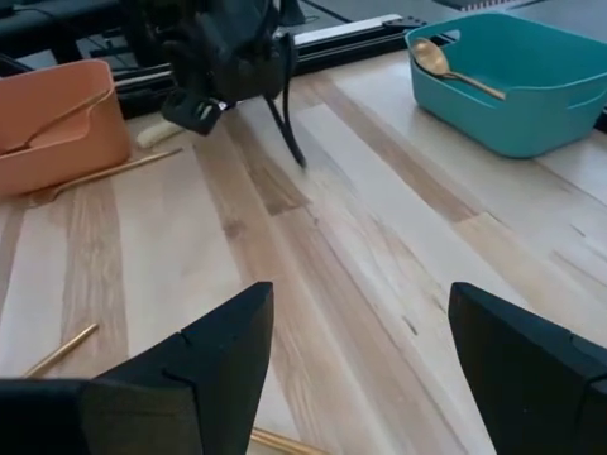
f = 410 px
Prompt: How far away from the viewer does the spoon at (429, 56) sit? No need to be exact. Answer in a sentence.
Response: From where the picture was taken, the spoon at (429, 56) is about 46 centimetres away.

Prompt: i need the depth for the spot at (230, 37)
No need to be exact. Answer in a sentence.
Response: Measured from the camera, the spot at (230, 37) is 33 centimetres away.

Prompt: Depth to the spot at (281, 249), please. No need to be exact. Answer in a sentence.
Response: The depth of the spot at (281, 249) is 34 centimetres.

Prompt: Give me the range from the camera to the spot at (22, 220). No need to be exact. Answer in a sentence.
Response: The spot at (22, 220) sits 42 centimetres from the camera.

